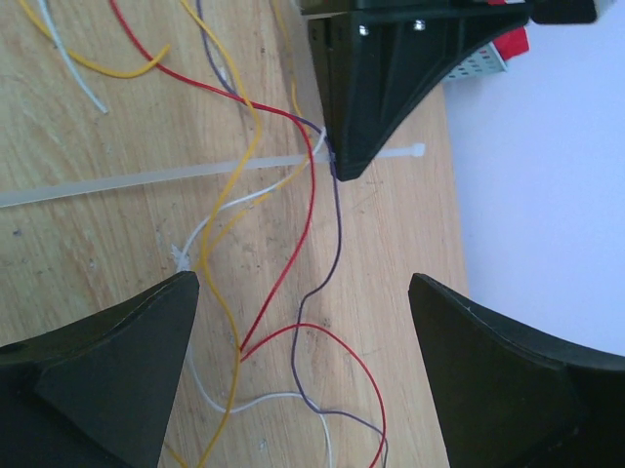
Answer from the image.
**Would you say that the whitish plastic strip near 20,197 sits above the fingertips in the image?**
Yes.

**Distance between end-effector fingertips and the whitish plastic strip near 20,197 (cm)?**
About 10.6 centimeters.

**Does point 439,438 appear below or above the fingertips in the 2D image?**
Below.

